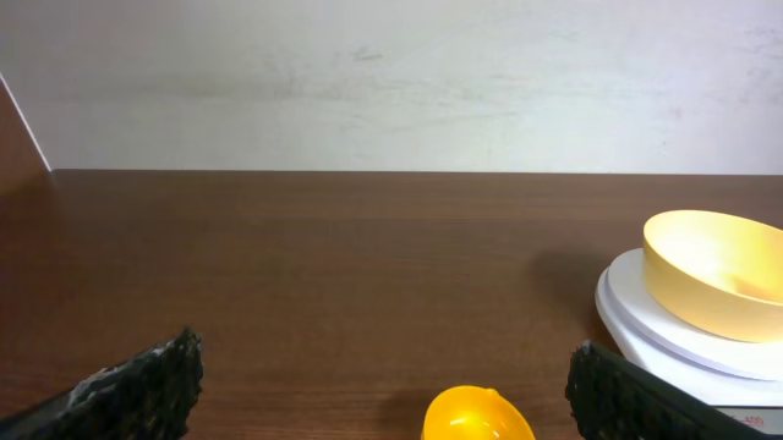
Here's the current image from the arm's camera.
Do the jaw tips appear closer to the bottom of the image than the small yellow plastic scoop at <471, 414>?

No.

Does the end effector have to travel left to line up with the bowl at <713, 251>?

No.

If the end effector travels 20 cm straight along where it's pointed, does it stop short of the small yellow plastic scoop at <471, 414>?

No.

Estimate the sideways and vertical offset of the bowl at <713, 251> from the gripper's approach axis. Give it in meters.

To center the bowl at <713, 251> on the tool axis, the gripper moves 0.276 m to the right and 0.100 m down.

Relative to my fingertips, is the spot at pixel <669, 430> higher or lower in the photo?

In the photo, the spot at pixel <669, 430> appears lower than the fingertips.

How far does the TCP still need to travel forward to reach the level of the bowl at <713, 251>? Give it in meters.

About 0.221 m along the axis.

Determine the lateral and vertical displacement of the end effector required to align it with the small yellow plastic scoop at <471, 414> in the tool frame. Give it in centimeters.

Move 5.0 cm to the right and 14.6 cm down.

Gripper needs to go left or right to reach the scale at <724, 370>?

Hmm, right.

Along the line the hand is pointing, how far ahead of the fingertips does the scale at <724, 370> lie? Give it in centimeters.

12.4 cm from the fingertips.

